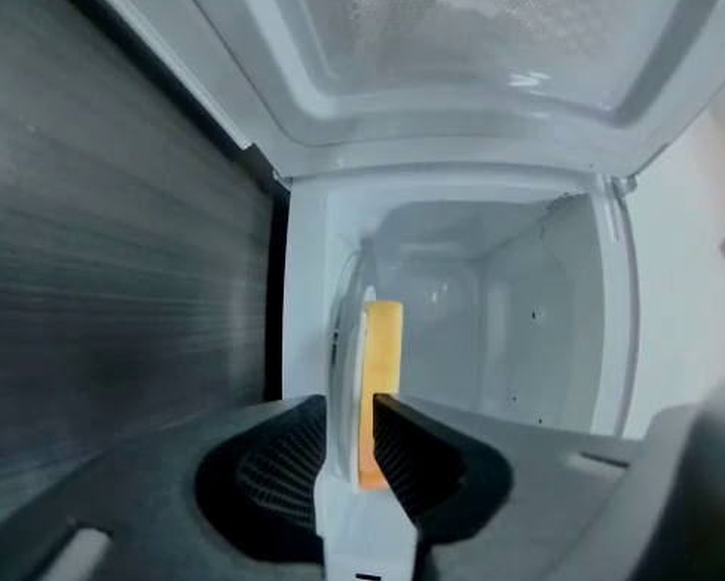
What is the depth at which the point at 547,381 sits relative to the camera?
7.26 inches

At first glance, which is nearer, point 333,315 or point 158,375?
point 158,375

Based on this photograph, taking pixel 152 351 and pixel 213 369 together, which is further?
pixel 213 369

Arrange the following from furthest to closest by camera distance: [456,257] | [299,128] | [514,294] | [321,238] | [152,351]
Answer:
[456,257], [514,294], [321,238], [299,128], [152,351]

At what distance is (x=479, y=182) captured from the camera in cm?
12.0

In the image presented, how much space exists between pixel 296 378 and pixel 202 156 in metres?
0.135

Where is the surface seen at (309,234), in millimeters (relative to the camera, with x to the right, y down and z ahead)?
(-32, -35, 134)

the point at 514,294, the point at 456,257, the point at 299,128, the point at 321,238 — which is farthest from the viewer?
the point at 456,257

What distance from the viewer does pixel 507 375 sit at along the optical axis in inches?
10.47

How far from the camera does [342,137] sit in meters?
0.102

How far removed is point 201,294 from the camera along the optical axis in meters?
0.094

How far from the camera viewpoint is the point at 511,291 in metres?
0.263

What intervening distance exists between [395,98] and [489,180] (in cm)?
7.3

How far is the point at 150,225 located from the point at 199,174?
37 mm

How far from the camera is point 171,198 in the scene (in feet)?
0.244

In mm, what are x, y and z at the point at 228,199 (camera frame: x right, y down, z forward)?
(-75, -51, 108)

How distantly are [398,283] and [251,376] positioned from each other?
0.277 metres

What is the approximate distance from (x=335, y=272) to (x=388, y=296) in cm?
22.7

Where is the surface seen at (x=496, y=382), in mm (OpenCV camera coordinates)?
(198, 135, 291)

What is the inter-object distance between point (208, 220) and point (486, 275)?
36.1 cm

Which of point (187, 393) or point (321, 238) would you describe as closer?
point (187, 393)

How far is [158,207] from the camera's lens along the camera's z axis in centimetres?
6.9

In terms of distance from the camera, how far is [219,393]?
0.101 m
